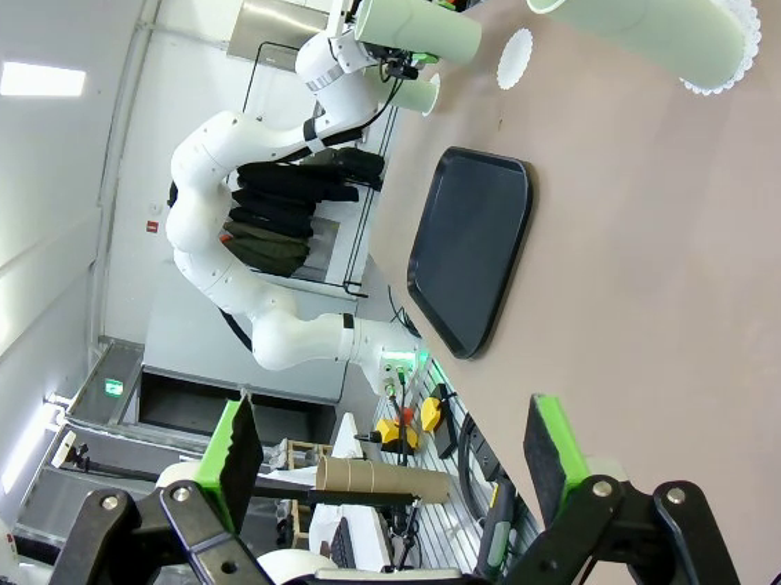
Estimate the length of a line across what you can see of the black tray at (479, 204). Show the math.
Actual span ≈ 26.4 cm
Edge pixels: (440, 336), (493, 156)
Span in the image = √((493 − 440)² + (336 − 156)²) = 188 px
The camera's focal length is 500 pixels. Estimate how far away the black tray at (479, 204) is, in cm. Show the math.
Distance from the camera = focal length × actual span / span in the image = 500 × 26.4 / 188 = 70.2 cm
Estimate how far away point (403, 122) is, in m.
1.192
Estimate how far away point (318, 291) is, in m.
4.636
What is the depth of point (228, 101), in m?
4.110
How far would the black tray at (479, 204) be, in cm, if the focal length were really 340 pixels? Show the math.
Distance from the camera = focal length × actual span / span in the image = 340 × 26.4 / 188 = 47.7 cm
